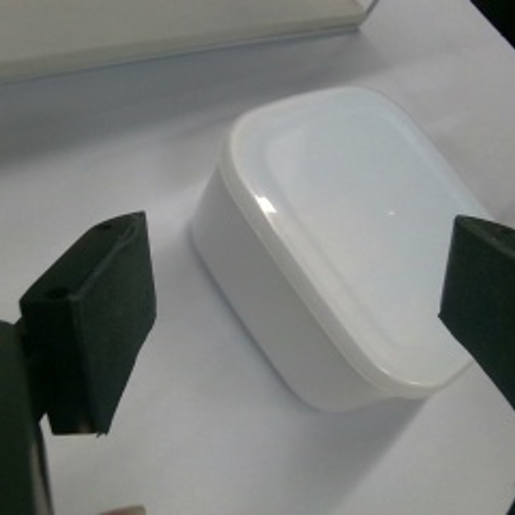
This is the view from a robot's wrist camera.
<question>width of the white container?</question>
<answer>approx. 11.8 cm</answer>
<question>Say the depth of the white container.</question>
<answer>approx. 17.8 cm</answer>
